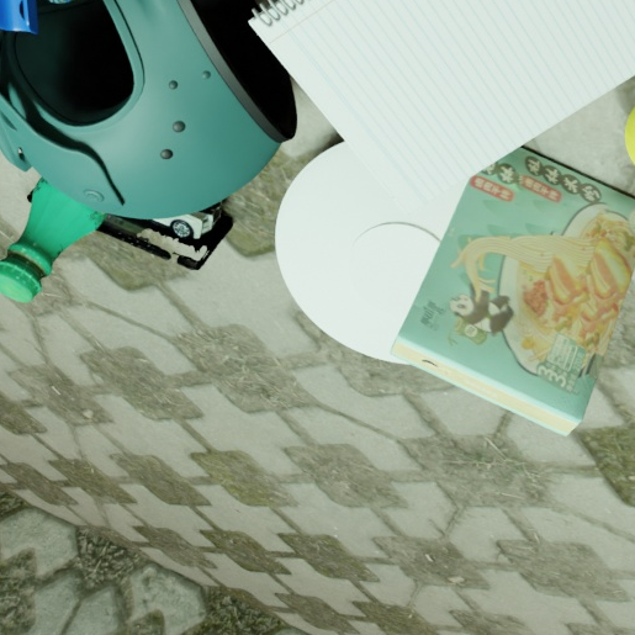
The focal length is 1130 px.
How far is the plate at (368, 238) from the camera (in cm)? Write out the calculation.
Opposite edges: (343, 142), (406, 362)
True size ≈ 19.4 cm
Size in the image = √((406 - 343)² + (362 - 142)²) = 229 px
Distance from the camera = focal length × true size / size in the image = 1130 × 19.4 / 229 = 95.7 cm
